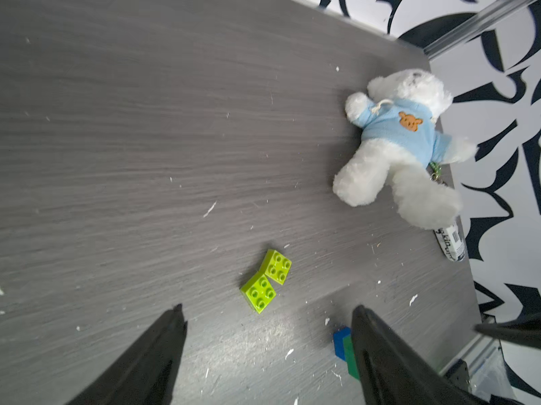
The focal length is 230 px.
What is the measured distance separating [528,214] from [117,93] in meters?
0.87

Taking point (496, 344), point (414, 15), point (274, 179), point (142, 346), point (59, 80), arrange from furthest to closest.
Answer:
point (496, 344) → point (414, 15) → point (274, 179) → point (59, 80) → point (142, 346)

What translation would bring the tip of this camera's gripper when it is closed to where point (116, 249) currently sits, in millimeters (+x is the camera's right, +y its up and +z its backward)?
(-155, 3, -133)

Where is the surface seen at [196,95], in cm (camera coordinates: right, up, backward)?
(-9.7, 13.2, -29.0)

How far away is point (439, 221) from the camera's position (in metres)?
0.33

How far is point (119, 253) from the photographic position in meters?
0.23

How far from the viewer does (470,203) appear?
658mm

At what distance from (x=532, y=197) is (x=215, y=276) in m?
0.75

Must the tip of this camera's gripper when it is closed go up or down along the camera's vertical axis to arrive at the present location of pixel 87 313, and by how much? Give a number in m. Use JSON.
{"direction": "down", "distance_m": 0.051}

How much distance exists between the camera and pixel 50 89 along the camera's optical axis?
0.21 m

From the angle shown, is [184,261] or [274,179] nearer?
[184,261]

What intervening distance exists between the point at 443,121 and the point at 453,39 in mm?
201

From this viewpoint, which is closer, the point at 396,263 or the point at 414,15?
the point at 396,263

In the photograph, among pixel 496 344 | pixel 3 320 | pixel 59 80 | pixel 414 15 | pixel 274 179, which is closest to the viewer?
pixel 3 320

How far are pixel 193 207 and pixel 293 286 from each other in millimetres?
177

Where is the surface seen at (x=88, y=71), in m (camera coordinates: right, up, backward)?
(-0.196, 0.132, -0.233)

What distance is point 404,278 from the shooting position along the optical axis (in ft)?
1.54

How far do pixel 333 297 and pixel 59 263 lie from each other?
1.142 feet

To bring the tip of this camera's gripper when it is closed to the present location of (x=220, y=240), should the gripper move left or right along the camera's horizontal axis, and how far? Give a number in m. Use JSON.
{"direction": "left", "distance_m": 0.060}

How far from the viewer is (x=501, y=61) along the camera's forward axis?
0.57 metres

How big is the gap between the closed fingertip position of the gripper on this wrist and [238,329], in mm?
216

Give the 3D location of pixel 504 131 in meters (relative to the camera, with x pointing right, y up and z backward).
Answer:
(0.587, 0.168, -0.579)

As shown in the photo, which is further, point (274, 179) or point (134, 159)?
point (274, 179)

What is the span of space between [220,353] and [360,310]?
240mm

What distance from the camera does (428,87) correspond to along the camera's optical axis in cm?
39.6

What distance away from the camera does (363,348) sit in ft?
0.27

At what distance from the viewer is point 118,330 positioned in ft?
0.73
